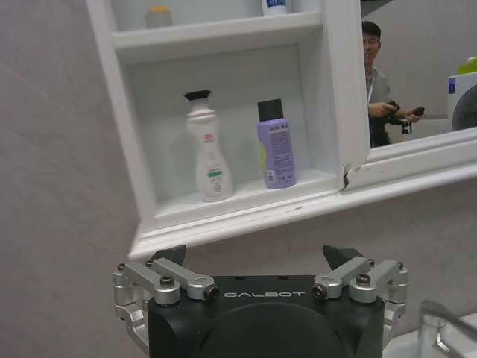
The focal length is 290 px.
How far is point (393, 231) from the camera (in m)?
0.582
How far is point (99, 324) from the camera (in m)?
0.499
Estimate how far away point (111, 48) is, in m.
0.331
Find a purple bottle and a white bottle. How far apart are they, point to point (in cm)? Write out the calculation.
Purple bottle: pixel (272, 128), depth ≈ 39.6 cm
White bottle: pixel (212, 173), depth ≈ 39.5 cm
Gap across the image ≈ 10.0 cm
Depth gap = 39.6 − 39.5 = 0.1 cm
Distance = √(gap across the image² + depth gap²) = √(10.0² + 0.1²) = 10.0 cm
